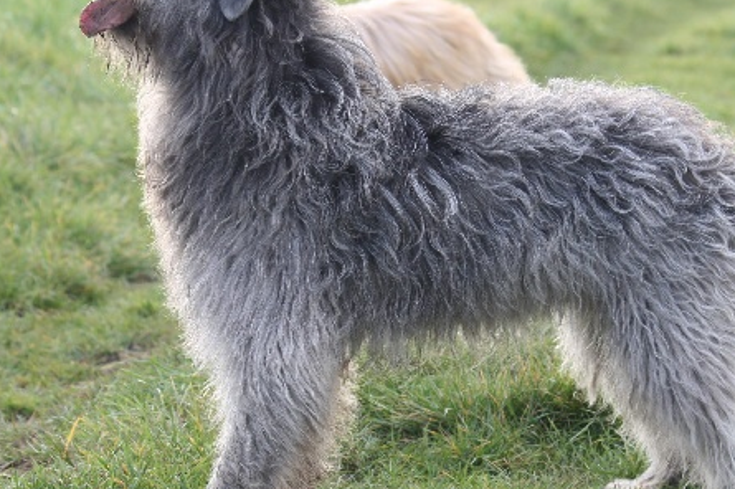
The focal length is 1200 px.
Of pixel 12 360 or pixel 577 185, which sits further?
pixel 12 360

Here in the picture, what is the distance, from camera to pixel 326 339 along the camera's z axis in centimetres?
352

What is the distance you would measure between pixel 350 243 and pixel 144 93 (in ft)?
2.87

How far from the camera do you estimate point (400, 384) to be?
4568 millimetres

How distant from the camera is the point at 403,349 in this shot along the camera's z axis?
12.1ft

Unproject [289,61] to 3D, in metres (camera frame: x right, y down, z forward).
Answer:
(-0.23, -0.55, 3.59)

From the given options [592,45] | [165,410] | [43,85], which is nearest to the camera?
[165,410]

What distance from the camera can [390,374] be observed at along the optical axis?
14.9 ft

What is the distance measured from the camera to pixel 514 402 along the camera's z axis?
444cm

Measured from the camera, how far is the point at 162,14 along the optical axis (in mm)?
3526

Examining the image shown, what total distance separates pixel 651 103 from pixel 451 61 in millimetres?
2366

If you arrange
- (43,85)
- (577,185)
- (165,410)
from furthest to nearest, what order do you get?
1. (43,85)
2. (165,410)
3. (577,185)

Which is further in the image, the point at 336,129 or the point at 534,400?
the point at 534,400

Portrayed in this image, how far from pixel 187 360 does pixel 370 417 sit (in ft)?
3.26

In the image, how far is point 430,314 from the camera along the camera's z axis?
3.62 meters

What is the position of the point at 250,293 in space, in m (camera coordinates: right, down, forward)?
(-0.34, 0.14, 3.49)

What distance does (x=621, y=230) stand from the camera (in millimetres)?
3483

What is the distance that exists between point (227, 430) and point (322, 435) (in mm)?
284

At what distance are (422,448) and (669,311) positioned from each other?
1.14m

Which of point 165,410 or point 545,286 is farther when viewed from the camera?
point 165,410

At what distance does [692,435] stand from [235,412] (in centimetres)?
138

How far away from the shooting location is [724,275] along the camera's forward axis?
3.53 meters

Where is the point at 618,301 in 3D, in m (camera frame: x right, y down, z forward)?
(0.75, 0.17, 3.56)
